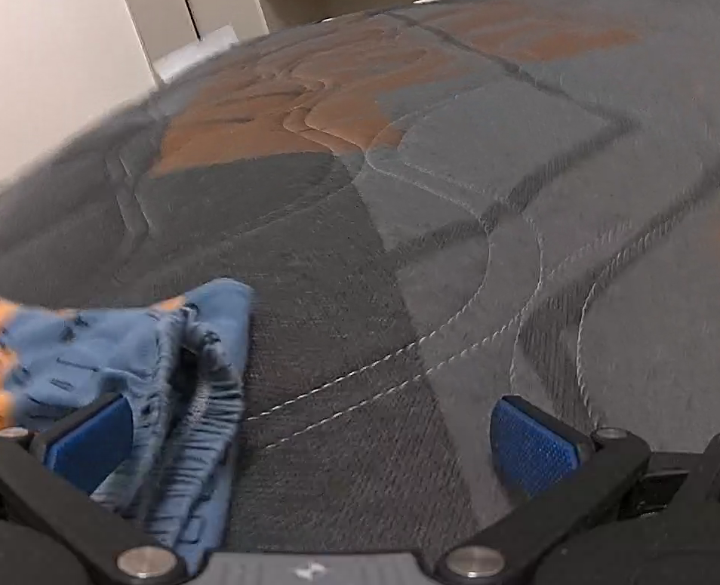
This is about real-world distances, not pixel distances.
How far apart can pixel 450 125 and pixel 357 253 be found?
7.29 inches

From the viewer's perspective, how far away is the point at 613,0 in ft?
2.412

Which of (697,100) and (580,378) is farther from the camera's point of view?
(697,100)

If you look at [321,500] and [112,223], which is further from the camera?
[112,223]

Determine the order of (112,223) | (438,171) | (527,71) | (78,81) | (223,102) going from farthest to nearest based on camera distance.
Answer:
(78,81) → (223,102) → (527,71) → (112,223) → (438,171)

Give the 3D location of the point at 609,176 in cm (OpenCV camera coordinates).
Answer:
(14.3, -6.4, 29.2)

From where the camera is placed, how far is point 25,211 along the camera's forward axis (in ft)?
1.742

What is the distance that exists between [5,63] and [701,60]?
5.869 feet

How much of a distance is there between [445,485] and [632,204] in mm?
186

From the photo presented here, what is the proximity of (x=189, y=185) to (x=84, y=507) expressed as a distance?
41.1 centimetres

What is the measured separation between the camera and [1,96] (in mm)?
1391

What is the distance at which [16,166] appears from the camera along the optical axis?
148.1 cm

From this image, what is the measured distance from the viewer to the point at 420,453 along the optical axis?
17.2cm

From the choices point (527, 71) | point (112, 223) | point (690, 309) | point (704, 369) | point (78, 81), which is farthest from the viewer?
point (78, 81)

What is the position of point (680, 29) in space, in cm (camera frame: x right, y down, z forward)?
(39.0, -30.5, 53.5)

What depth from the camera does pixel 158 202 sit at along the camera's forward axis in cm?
43.1

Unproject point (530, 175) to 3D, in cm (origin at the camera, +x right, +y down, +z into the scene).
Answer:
(10.0, -6.7, 31.2)

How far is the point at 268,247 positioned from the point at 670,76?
1.245 feet

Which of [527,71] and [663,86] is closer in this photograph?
[663,86]

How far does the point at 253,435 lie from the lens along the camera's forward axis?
198 mm

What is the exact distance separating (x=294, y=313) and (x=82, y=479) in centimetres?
15.6

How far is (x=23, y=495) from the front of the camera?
0.066 m

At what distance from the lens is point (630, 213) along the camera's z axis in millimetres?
259
